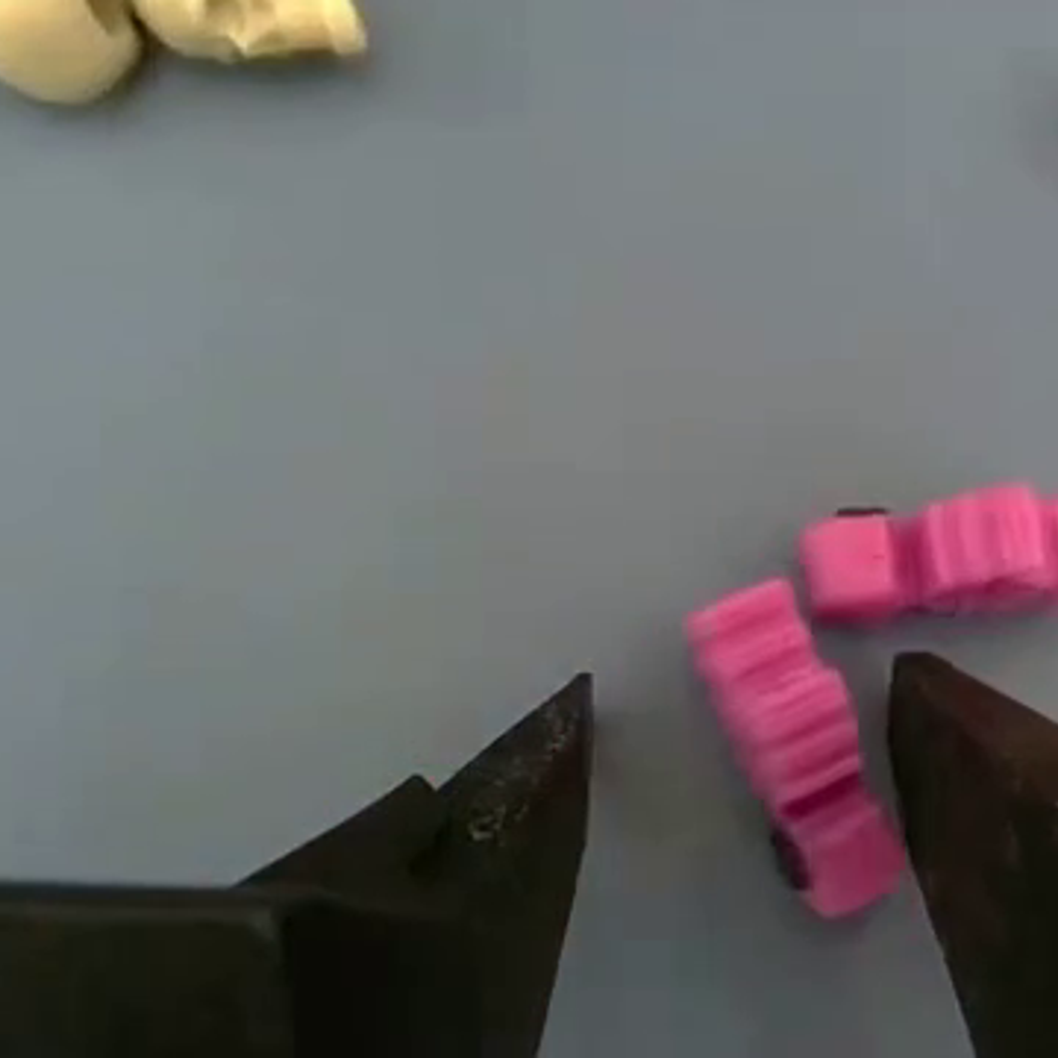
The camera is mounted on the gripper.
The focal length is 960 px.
the magenta-pink trinket breadth (centimetres) = 1.2
the magenta-pink trinket longest visible dimension (centimetres) = 3.4
viewer distance to the magenta-pink trinket (centimetres) = 9.6
